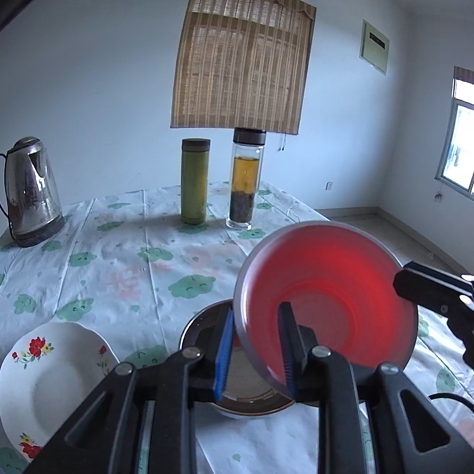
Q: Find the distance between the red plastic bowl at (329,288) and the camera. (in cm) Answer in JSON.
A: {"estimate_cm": 16.6}
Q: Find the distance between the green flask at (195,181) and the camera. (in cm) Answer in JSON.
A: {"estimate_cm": 44.2}
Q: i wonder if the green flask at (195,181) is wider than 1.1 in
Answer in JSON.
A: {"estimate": true}
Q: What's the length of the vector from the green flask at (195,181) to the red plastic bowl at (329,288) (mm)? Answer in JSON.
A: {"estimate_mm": 374}
